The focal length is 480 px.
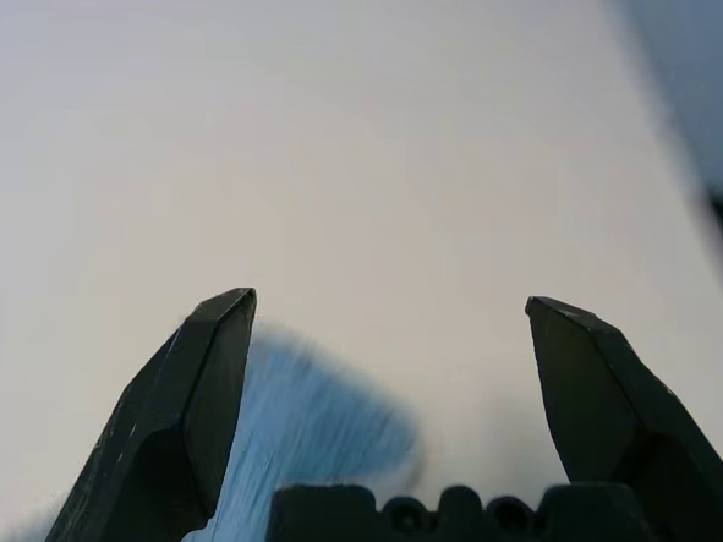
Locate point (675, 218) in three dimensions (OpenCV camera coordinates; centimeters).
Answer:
(23.9, -4.0, 36.6)

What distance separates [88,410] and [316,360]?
11.1 centimetres

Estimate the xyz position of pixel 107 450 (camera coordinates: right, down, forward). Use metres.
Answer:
(-0.037, 0.026, 0.069)

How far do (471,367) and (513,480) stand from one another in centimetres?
6.0

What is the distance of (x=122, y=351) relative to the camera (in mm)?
246

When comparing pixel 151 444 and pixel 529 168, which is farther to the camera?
pixel 529 168

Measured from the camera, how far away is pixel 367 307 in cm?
28.0

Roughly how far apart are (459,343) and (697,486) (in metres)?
0.20

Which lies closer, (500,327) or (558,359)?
(558,359)

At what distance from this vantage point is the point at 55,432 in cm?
21.5

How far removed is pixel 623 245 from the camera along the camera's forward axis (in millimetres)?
339

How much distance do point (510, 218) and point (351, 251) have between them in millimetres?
122

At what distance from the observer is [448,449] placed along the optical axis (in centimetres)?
22.7

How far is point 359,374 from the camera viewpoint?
250 mm

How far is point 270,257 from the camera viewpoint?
0.30 metres

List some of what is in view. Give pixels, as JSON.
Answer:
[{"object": "rag", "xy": [307, 452]}]

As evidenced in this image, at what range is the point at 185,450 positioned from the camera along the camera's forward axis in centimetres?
7.5

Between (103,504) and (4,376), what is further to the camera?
(4,376)
